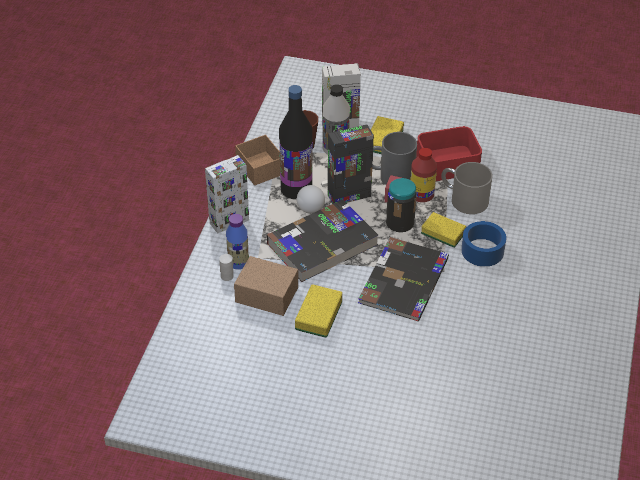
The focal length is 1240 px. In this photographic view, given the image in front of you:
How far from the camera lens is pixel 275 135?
3.095 metres

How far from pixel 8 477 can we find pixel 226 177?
3.849 feet

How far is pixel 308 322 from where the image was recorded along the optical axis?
2.622m

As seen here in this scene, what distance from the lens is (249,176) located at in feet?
9.752

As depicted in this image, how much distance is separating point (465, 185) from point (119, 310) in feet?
4.492

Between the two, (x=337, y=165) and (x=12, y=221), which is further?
(x=12, y=221)

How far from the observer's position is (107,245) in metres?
3.967

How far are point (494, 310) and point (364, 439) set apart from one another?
447 millimetres

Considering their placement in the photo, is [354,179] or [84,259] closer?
[354,179]

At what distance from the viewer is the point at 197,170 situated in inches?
166.07

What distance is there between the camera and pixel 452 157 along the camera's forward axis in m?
3.034

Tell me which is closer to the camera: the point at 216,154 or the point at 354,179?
the point at 354,179

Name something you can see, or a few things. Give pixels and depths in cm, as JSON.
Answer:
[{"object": "box", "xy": [266, 285], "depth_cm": 265.8}, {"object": "book", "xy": [322, 240], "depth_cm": 279.3}]

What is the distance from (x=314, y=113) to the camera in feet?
9.919

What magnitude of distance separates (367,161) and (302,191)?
0.165 metres

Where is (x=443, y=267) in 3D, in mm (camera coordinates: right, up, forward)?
(276, -61, 2771)

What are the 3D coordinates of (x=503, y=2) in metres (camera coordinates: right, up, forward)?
(0.727, 0.941, 4.916)

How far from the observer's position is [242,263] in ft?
9.065
